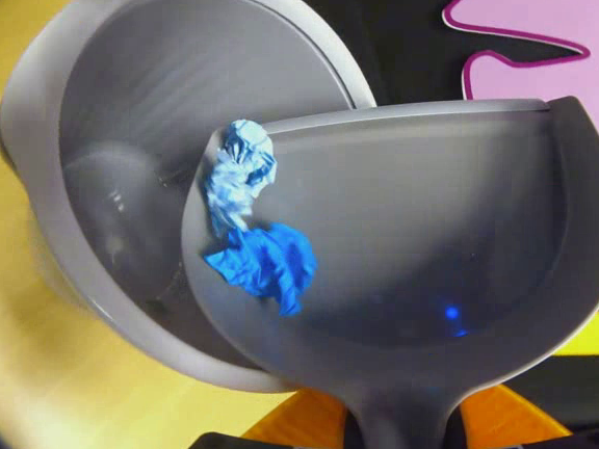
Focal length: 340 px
Query: What is the distance between the camera and the spot at pixel x=556, y=283, in centimetres?
Result: 11 cm
Query: Estimate depth: the spot at pixel x=283, y=358. Report lengths in centimetres.
Result: 13 cm
Query: What depth does the camera see the spot at pixel x=590, y=19 at, in centimetres?
Result: 16 cm
